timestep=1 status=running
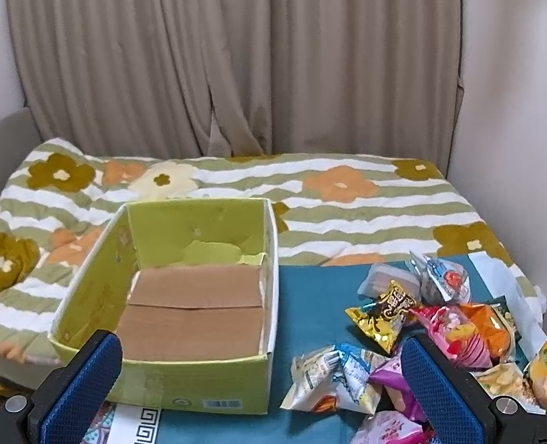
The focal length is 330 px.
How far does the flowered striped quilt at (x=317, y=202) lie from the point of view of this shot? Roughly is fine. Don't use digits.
Forty-five inches

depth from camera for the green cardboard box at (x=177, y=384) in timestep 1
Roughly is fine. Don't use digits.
Twelve inches

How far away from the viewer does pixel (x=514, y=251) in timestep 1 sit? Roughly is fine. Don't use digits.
Thirty-nine inches

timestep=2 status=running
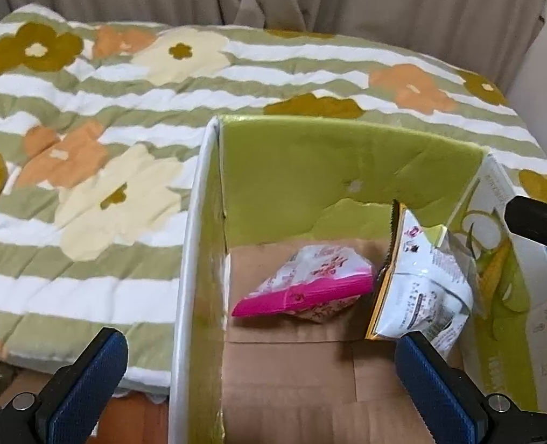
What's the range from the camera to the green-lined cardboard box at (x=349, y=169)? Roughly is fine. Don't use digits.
Ten inches

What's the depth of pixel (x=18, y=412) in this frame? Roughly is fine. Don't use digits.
Two inches

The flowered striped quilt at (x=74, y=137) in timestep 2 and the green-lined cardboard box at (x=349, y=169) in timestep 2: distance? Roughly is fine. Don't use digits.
Twenty-five inches

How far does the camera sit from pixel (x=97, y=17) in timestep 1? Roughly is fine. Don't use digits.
Forty-five inches

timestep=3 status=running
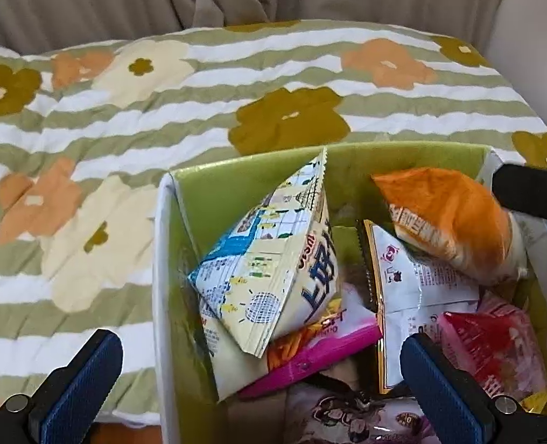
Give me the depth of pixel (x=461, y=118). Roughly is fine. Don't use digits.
Twenty-nine inches

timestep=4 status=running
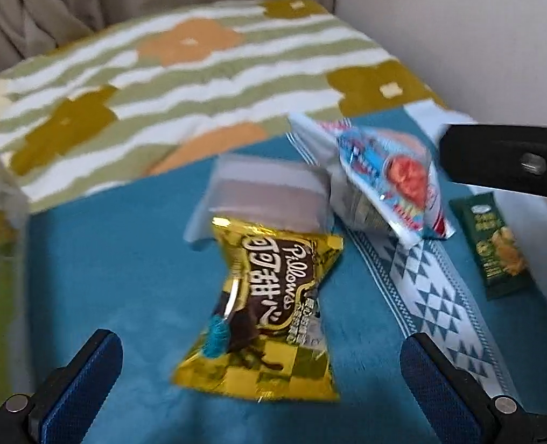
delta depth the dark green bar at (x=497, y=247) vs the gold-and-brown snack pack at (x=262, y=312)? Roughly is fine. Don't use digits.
Three inches

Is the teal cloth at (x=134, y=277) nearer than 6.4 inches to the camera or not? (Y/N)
N

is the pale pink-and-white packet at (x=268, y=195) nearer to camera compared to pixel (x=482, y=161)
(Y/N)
N

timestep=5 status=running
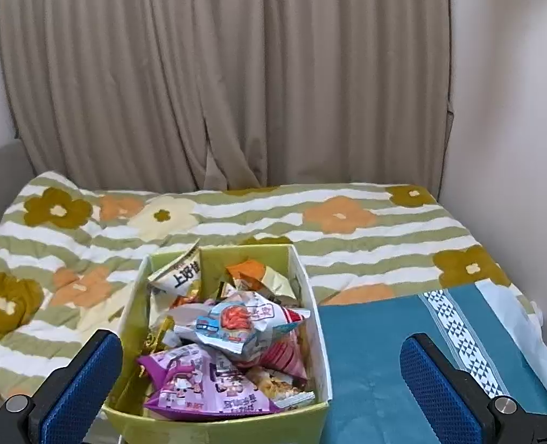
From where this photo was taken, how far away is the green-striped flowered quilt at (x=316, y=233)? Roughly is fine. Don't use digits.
Forty-six inches

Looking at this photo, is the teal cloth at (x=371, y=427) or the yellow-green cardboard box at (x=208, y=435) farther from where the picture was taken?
The teal cloth

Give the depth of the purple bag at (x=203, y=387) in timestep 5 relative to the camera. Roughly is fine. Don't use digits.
Eleven inches

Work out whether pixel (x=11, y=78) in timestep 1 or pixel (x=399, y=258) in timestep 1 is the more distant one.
Pixel (x=11, y=78) in timestep 1

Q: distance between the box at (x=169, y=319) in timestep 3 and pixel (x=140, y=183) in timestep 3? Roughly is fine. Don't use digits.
Twenty inches

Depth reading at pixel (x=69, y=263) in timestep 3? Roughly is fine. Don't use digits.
Nineteen inches

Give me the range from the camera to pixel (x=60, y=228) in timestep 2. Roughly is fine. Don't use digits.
Nineteen inches

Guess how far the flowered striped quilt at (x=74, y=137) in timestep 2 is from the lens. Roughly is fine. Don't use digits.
Twenty-four inches

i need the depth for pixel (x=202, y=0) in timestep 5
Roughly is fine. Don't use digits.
Forty-four inches

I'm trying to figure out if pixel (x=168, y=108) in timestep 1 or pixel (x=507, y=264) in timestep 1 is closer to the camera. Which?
Pixel (x=507, y=264) in timestep 1

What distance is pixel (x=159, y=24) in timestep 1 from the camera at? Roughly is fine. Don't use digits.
Forty-six inches

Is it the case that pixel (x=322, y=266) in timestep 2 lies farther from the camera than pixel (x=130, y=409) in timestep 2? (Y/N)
N

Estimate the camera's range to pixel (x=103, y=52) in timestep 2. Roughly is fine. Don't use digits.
Thirty-one inches

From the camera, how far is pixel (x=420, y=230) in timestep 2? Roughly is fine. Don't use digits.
Nine inches

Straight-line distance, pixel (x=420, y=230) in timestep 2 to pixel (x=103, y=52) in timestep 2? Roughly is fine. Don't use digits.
Thirty-eight inches

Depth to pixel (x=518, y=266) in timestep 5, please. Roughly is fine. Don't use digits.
Thirty-eight inches

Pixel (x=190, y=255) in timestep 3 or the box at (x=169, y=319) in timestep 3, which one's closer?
The box at (x=169, y=319) in timestep 3

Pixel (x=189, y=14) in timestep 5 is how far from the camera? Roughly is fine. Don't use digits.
Forty-six inches

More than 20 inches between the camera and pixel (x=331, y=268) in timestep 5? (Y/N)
Y

